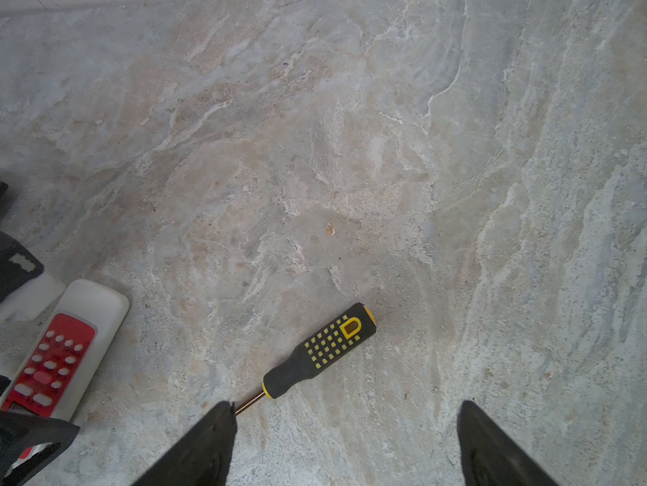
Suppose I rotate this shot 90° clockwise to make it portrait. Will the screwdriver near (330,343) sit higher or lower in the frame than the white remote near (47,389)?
lower
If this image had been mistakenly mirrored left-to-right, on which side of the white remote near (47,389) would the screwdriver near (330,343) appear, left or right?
left
